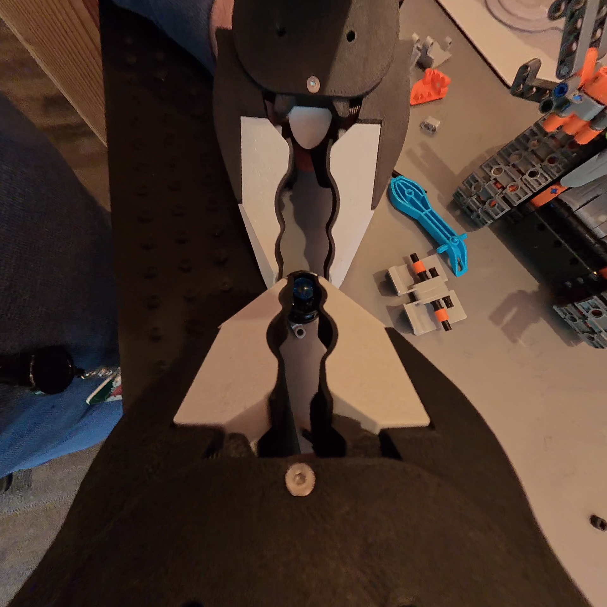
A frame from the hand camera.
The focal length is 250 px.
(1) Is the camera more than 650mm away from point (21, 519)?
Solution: yes
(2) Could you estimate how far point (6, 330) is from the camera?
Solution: approximately 130mm
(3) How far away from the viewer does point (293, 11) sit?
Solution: approximately 108mm
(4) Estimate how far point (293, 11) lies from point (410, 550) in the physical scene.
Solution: approximately 178mm
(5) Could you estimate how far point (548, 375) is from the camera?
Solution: approximately 190mm
